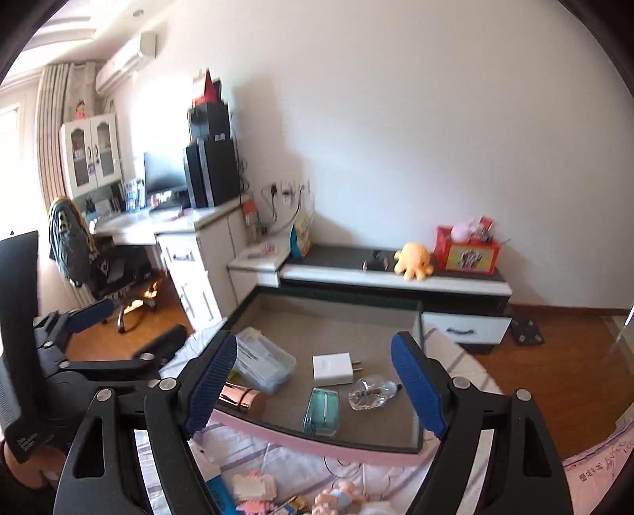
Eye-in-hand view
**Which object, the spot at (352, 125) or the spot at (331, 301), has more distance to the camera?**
The spot at (352, 125)

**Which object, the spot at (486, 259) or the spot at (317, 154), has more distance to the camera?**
The spot at (317, 154)

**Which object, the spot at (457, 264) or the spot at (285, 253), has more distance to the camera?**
The spot at (285, 253)

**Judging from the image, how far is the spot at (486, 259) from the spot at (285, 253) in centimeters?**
108.3 cm

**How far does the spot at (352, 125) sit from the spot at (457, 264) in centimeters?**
89.9 cm

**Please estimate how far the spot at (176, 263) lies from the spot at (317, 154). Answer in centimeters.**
96.2 cm

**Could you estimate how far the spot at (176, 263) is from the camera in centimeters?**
115.2 cm

